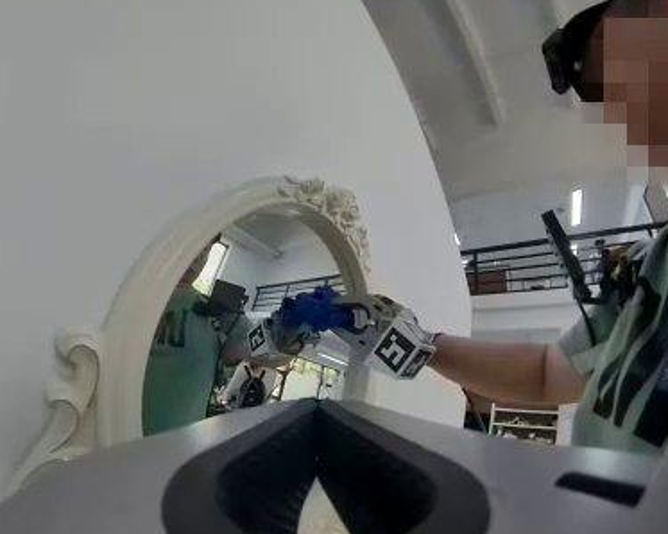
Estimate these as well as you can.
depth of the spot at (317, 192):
51 centimeters
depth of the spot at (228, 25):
42 centimeters
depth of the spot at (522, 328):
342 centimeters
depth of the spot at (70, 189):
23 centimeters
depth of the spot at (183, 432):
7 centimeters
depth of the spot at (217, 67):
40 centimeters
